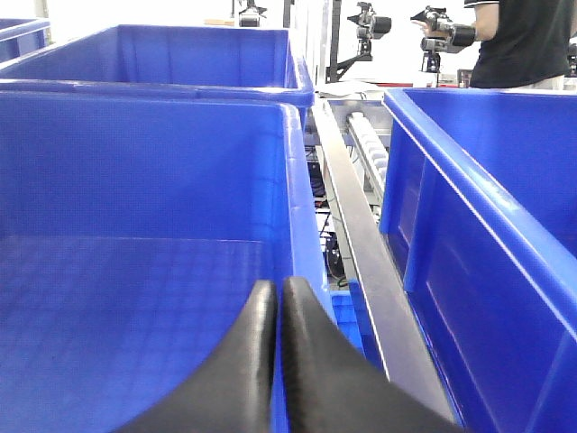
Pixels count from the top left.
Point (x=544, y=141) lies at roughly fifty centimetres from the camera.
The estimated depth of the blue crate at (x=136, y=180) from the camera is forty-six centimetres.
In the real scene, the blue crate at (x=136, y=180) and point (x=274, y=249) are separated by sixteen centimetres, point to point.
